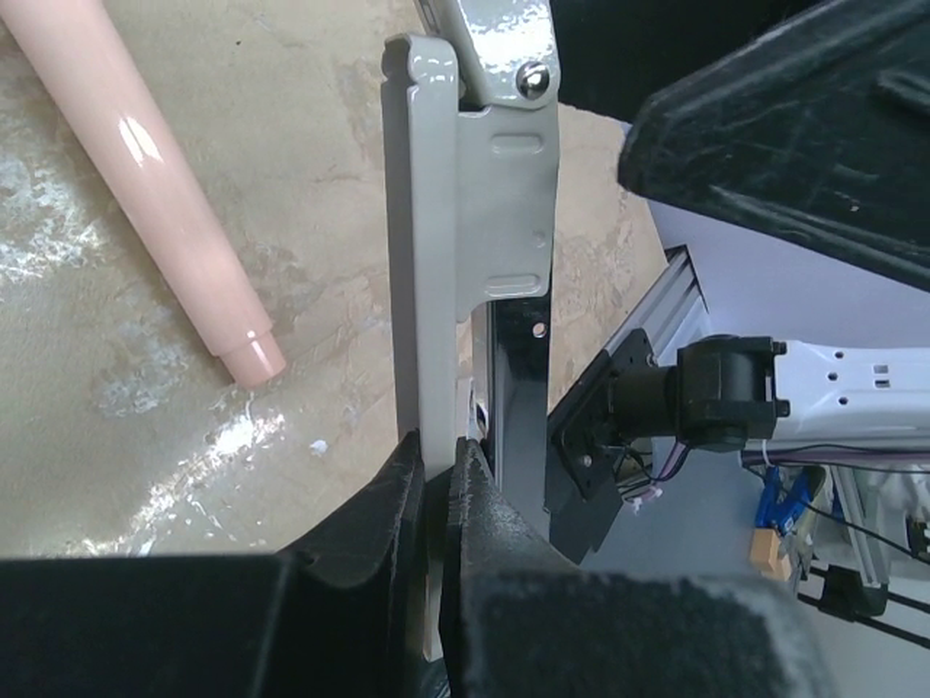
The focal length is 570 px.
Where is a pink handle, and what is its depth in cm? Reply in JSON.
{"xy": [73, 44], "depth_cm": 21.4}
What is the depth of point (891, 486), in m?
1.26
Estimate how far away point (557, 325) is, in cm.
49.9
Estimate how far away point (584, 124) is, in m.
0.58
